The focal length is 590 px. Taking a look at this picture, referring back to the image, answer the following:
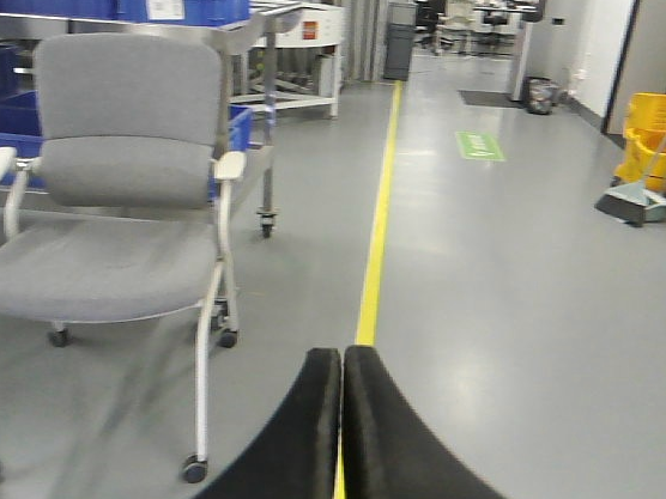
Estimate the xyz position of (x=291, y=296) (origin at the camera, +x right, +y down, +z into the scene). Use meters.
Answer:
(-0.144, 0.164, 2.091)

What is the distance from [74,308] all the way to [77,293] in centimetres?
3.0

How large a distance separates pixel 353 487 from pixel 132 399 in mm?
1606

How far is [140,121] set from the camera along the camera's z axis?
152.6 cm

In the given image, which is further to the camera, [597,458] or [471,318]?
[471,318]

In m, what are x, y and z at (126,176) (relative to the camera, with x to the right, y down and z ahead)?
(-0.522, -0.186, 1.515)

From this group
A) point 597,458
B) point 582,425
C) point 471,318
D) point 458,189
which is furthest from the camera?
point 458,189

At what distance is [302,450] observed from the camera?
8.0 cm

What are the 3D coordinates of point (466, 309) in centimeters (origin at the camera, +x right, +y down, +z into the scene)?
(46.9, 21.0, 208.1)

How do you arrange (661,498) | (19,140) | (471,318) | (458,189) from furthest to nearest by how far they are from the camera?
(458,189), (471,318), (19,140), (661,498)

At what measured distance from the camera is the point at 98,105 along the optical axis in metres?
1.50

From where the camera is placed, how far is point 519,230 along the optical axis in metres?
2.78

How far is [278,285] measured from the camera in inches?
84.90

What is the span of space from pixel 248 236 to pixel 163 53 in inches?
44.73

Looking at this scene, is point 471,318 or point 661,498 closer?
point 661,498

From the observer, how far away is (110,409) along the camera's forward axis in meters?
1.52

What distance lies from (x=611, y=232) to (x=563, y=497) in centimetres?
181.7

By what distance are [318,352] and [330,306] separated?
76.27 inches

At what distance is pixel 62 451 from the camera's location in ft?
4.54

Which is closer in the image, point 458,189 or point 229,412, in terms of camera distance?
point 229,412

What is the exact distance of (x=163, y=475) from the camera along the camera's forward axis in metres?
1.34

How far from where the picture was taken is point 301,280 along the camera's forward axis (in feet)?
7.20

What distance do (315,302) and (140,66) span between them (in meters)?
0.95
